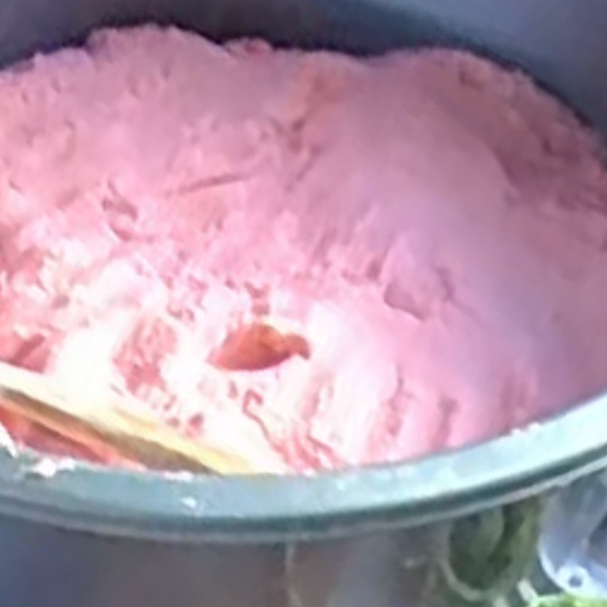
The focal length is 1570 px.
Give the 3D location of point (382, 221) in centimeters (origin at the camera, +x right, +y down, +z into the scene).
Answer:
(3.2, -3.3, 65.5)

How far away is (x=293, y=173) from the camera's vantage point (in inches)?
26.77

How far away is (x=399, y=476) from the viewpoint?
0.427m

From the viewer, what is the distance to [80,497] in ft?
1.390

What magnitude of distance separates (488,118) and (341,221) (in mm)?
85

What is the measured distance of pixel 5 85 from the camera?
27.70 inches

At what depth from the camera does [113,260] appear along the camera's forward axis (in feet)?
2.122

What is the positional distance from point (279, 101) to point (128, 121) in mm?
68

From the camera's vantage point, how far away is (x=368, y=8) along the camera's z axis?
2.507ft

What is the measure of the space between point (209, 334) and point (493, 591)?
0.146 meters

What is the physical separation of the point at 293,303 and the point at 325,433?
0.066m

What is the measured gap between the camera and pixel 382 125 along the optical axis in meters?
0.690

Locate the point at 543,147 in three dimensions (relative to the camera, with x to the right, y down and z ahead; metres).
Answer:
(0.101, -0.066, 0.683)

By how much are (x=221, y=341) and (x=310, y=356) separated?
1.44 inches

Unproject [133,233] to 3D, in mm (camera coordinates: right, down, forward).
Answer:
(-72, -29, 664)

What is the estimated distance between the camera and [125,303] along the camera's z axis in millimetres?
627

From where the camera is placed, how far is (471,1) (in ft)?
2.411

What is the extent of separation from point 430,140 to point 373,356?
0.407 feet
